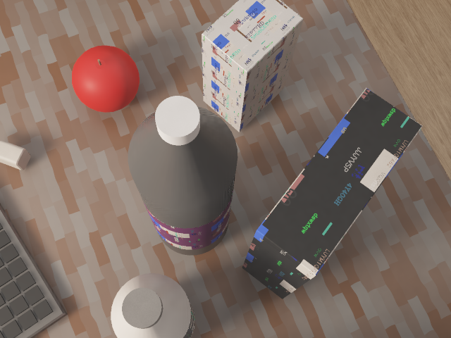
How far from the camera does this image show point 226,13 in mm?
574

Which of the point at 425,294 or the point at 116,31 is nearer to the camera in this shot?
the point at 425,294

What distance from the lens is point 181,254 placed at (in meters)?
0.660

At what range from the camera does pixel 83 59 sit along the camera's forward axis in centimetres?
65.8

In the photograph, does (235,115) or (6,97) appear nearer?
(235,115)

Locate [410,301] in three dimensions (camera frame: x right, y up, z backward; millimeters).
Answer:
(213, -153, -650)

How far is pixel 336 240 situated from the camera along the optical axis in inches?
17.64

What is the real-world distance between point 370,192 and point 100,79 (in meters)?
0.344

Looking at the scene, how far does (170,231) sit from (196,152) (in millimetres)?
158

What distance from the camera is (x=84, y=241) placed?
0.661 metres

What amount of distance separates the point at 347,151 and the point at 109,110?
12.68 inches

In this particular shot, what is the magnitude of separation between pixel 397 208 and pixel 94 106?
0.384m

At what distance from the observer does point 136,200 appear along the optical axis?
2.225 feet

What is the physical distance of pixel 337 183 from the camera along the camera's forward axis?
463 mm

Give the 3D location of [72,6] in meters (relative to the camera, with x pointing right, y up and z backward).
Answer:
(-0.205, 0.218, -0.758)

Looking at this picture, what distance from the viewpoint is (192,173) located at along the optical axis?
414 millimetres

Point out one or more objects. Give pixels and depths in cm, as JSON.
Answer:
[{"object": "box", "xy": [248, 58], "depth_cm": 55.9}]

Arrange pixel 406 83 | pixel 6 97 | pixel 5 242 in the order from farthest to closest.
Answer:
pixel 406 83 > pixel 6 97 > pixel 5 242
